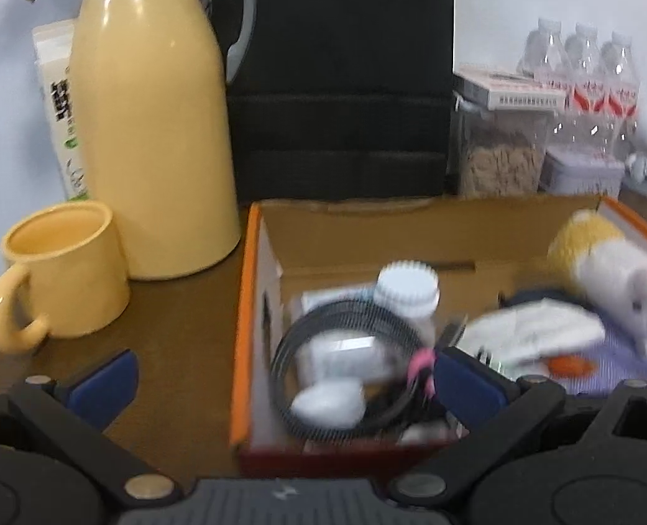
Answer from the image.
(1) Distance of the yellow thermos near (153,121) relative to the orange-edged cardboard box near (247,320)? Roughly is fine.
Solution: ~7 inches
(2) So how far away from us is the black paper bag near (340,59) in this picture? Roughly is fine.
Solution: ~17 inches
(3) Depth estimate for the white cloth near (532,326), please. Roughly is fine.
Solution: ~10 inches
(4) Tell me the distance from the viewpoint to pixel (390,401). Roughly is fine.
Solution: ~9 inches
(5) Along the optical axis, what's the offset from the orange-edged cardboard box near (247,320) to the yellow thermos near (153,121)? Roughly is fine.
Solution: ~4 inches
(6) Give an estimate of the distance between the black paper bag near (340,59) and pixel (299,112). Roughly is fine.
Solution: ~3 inches
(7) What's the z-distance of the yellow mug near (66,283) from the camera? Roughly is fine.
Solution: ~12 inches
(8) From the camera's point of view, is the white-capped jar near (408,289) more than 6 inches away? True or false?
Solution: true
